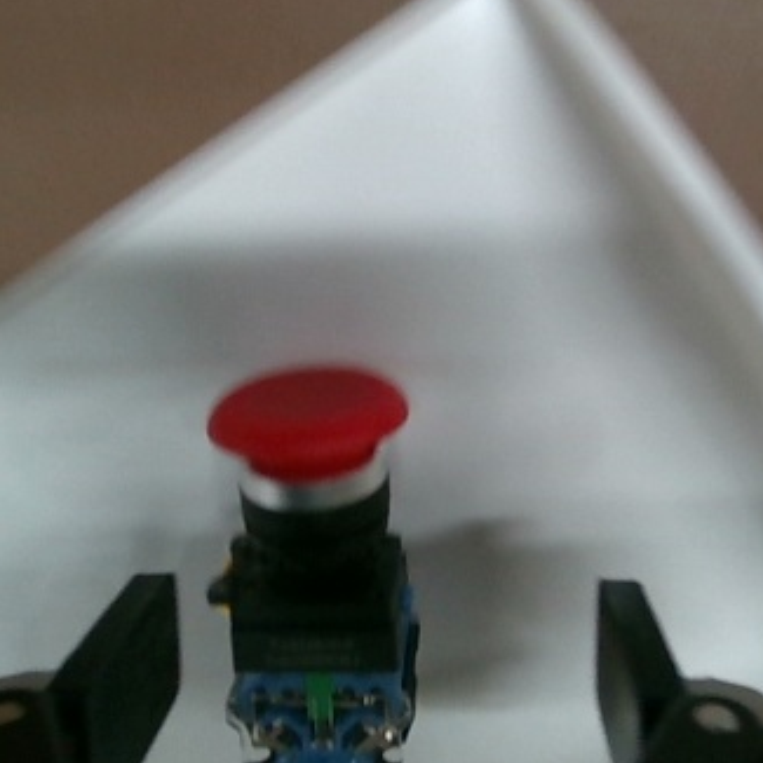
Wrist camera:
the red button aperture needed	1.5 inches
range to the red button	6.8 inches
